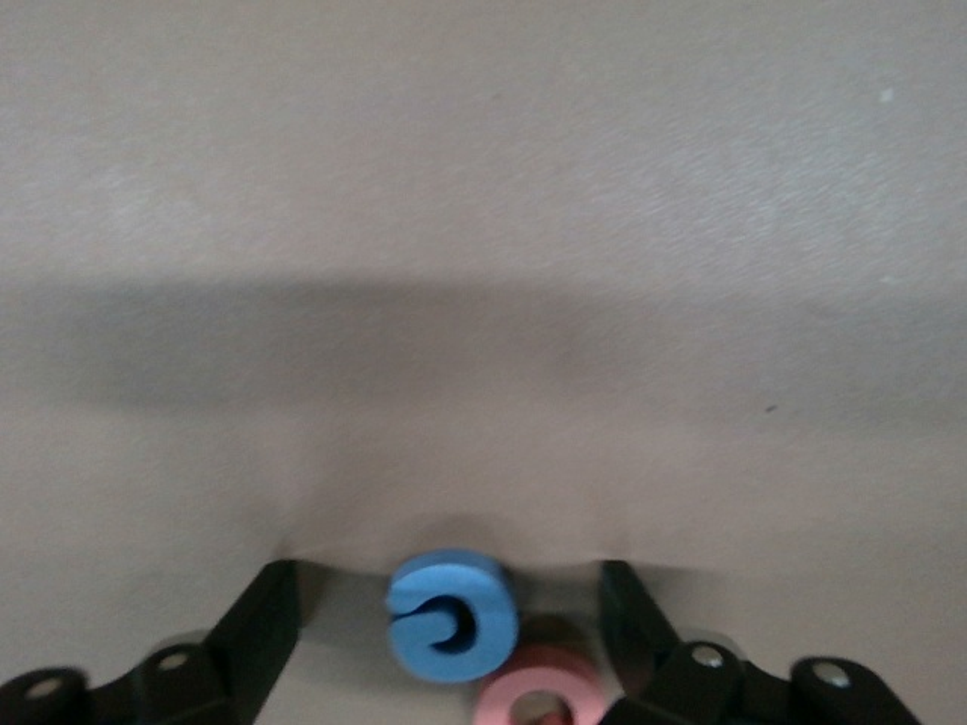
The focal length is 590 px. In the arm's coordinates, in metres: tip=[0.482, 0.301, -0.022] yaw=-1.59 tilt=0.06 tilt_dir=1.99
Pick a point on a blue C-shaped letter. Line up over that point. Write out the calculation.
Blue C-shaped letter: at (451, 607)
Going straight down, the gripper lands at: (448, 577)
Error right in the picture: about 0.002 m
Error up in the picture: about 0.002 m
Picture right, in the arm's axes = (cos(yaw), sin(yaw)) = (cos(-1.59), sin(-1.59)) = (-0.019, -1.000)
Picture up, in the arm's axes = (-sin(yaw), cos(yaw)) = (1.000, -0.019)
Move = error right * picture right + error up * picture up = 0.002 * (-0.019, -1.000) + 0.002 * (1.000, -0.019) = (0.002, -0.002) m
New position = tip + move = (0.482, 0.301) + (0.002, -0.002) = (0.484, 0.299) m
Distance to move = sqrt(0.002^2 + (-0.002)^2) = 0.003 m
Lined up before the move (within 0.02 m)? 0.003 < 0.02, so yes
